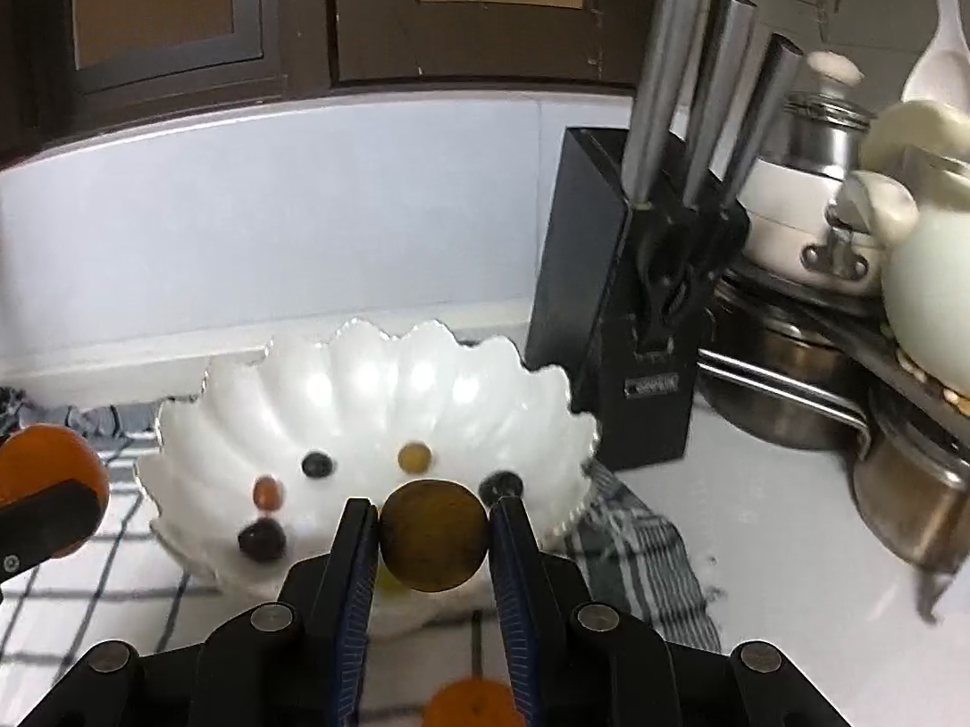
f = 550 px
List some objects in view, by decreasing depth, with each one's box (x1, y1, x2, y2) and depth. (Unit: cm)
1. white scalloped bowl: [137, 321, 598, 637]; 43.2 cm
2. stainless steel saucepan: [699, 280, 870, 454]; 35.6 cm
3. black knife block: [525, 129, 748, 470]; 34.9 cm
4. white ceramic pot: [740, 160, 886, 296]; 34.2 cm

